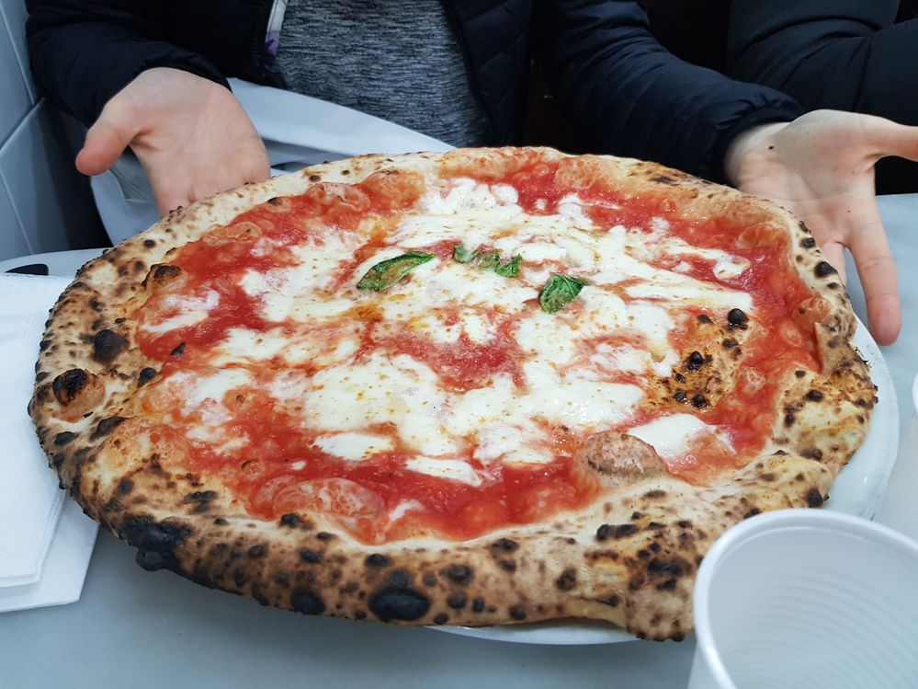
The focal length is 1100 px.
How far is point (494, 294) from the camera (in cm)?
51.0
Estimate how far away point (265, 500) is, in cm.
41.2
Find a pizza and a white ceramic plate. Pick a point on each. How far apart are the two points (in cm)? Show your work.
Pizza: at (454, 386), depth ~ 46.1 cm
White ceramic plate: at (844, 497), depth ~ 41.2 cm
Gap across the image ~ 15.2 cm
Depth gap = 46.1 - 41.2 = 4.9 cm
Total distance = sqrt(gap across the image**2 + depth gap**2) = sqrt(15.2**2 + 4.9**2) = 16.0 cm
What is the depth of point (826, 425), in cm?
43.4
